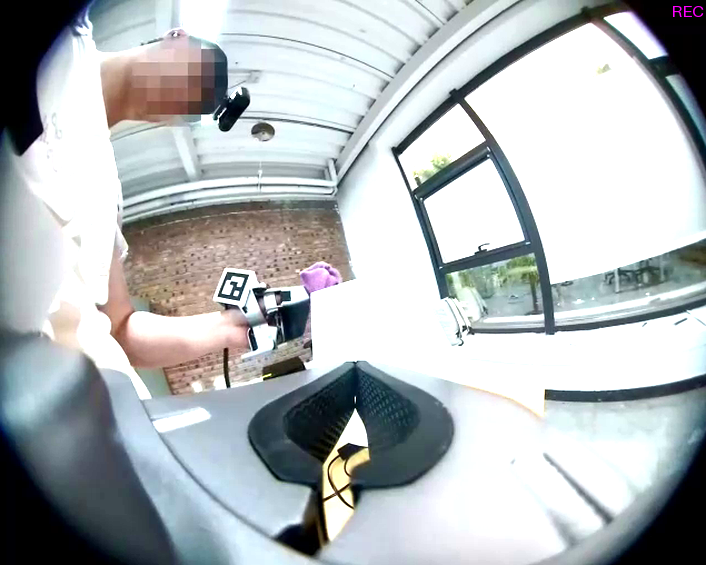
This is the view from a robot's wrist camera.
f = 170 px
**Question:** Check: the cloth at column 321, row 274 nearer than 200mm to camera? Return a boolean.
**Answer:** false

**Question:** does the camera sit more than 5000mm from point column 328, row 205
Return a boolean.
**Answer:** false

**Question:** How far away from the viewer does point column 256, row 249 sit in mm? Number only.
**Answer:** 1877

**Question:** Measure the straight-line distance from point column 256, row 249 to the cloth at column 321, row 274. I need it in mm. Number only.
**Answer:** 1974

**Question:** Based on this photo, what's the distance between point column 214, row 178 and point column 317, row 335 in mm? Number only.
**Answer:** 2654

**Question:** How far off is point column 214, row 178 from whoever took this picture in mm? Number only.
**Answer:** 1603

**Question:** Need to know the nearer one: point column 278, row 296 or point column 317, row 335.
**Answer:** point column 317, row 335

